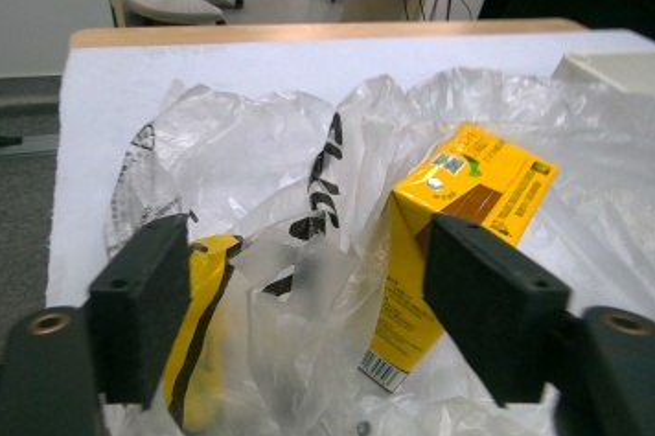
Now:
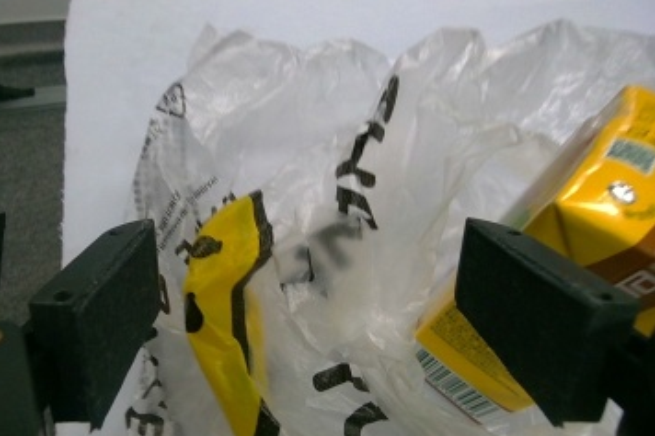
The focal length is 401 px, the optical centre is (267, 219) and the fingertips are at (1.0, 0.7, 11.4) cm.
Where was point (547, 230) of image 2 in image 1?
[392, 210]
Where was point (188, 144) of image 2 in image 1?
[157, 172]
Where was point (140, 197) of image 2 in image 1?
[117, 213]
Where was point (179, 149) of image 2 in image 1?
[149, 177]
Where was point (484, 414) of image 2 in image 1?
[391, 381]
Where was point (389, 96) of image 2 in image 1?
[336, 126]
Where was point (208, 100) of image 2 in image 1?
[173, 137]
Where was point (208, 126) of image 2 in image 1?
[172, 157]
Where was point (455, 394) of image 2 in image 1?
[369, 367]
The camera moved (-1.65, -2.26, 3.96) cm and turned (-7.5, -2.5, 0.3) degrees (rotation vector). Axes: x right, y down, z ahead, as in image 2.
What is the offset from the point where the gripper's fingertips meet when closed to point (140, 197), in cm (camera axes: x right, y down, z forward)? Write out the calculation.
In image 1: (117, 213)
Lens distortion: small
With the camera's turn undone = (117, 213) rotated by (7.5, 2.5, -0.3) degrees = (135, 161)
Shift in y = 161 - 197 = -36 px
Pixels from centre = 161 - 219 = -58 px
Depth = (focal length * move down - pixels from centre * move ahead) / shift = (401 * (-2.26) - (-58) * 3.96) / (-36) = (-906.26 - (-229.68)) / (-36) = -676.58 / (-36) = 18.8 cm
Right of the camera = (x - centre x) * depth / focal length = (140 - 267) * 18.8 / 401 = -6.0 cm
Down from the camera = (y - centre y) * depth / focal length = (197 - 219) * 18.8 / 401 = -1.0 cm
Offset = (right, down, depth) - fingertips = (-6.0, -1.0, 18.8) - (1.0, 0.7, 11.4) = (-7.0, -1.7, 7.4) cm
Between the fingers? no
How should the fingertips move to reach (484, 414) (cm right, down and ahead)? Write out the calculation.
In image 1: (391, 381)
Lens distortion: small
With the camera's turn undone = (391, 381) rotated by (7.5, 2.5, -0.3) degrees = (405, 324)
Shift in y = 324 - 414 = -90 px
Pixels from centre = 324 - 219 = 105 px
Depth = (focal length * move down - pixels from centre * move ahead) / shift = (401 * (-2.26) - 105 * 3.96) / (-90) = (-906.26 - 415.8) / (-90) = -1322.06 / (-90) = 14.7 cm
Right of the camera ~ 8.1 cm
Down from the camera ~ 7.3 cm
Offset = (right, down, depth) - fingertips = (8.1, 7.3, 14.7) - (1.0, 0.7, 11.4) = (7.1, 6.6, 3.3) cm
Between the fingers? no
